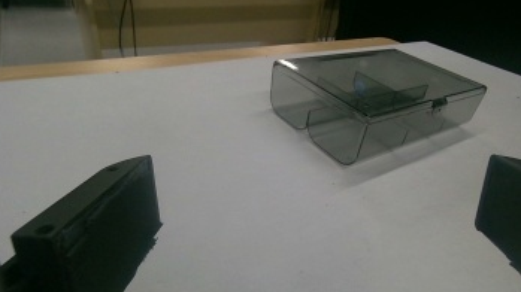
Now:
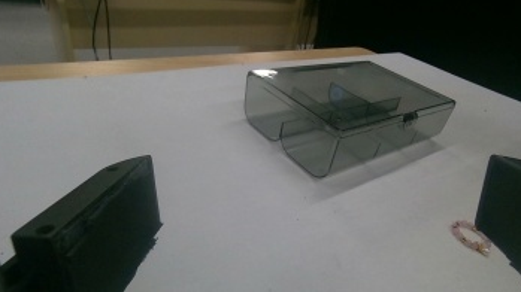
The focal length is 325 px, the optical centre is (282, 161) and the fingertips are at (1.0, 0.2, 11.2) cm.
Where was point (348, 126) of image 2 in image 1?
[375, 112]
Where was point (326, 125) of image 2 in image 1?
[353, 112]
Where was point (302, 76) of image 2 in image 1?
[327, 65]
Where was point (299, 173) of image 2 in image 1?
[326, 160]
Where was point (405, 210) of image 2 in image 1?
[435, 197]
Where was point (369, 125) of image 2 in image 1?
[396, 112]
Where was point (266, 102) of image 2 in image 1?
[292, 91]
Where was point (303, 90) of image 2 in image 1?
[329, 79]
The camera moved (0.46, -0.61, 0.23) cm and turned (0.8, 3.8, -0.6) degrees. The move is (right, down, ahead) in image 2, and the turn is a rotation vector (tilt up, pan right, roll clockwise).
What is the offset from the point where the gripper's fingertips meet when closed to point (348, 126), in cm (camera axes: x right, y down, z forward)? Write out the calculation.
Same point in image 1: (375, 112)
Lens distortion: small
With the camera's turn undone = (375, 112) rotated by (-0.8, -3.8, 0.6) degrees = (352, 118)
Disparity in y = 118 − 126 = -8 px, too small to triangulate
Estimated depth ≈ 23.9 cm
Right of the camera = (x − centre x) × depth ÷ focal length = (348 − 282) × 23.9 ÷ 325 = 4.9 cm
Down from the camera = (y − centre y) × depth ÷ focal length = (126 − 161) × 23.9 ÷ 325 = -2.6 cm
From the fingertips = (right, down, depth) − fingertips = (4.9, -2.6, 23.9) − (1.0, 0.2, 11.2) = (3.9, -2.8, 12.7) cm
Would the fingertips close on that exact spot? no
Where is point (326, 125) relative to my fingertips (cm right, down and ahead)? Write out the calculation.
Same point in image 1: (353, 112)
Lens distortion: small
With the camera's turn undone = (353, 112) rotated by (-0.8, -3.8, 0.6) degrees = (331, 118)
Disparity in y = 118 − 125 = -7 px, too small to triangulate
Estimated depth ≈ 23.8 cm
Right of the camera = (x − centre x) × depth ÷ focal length = (326 − 282) × 23.8 ÷ 325 = 3.2 cm
Down from the camera = (y − centre y) × depth ÷ focal length = (125 − 161) × 23.8 ÷ 325 = -2.6 cm
From the fingertips = (right, down, depth) − fingertips = (3.2, -2.6, 23.8) − (1.0, 0.2, 11.2) = (2.2, -2.8, 12.6) cm
Would the fingertips close on that exact spot? no
